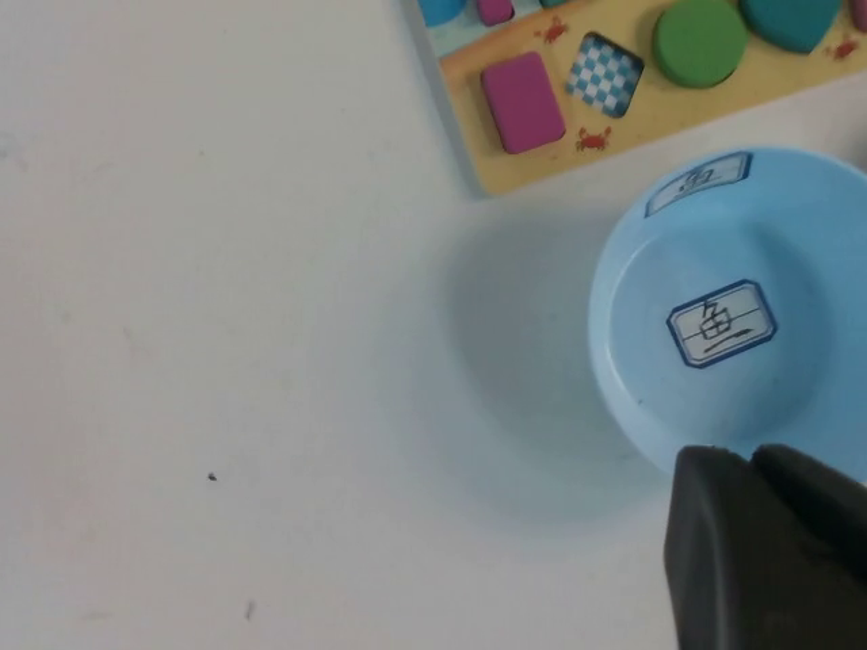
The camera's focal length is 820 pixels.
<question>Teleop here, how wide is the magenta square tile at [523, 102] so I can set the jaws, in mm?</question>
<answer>25 millimeters.</answer>
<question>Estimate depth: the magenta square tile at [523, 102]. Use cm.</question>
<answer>31 centimeters.</answer>
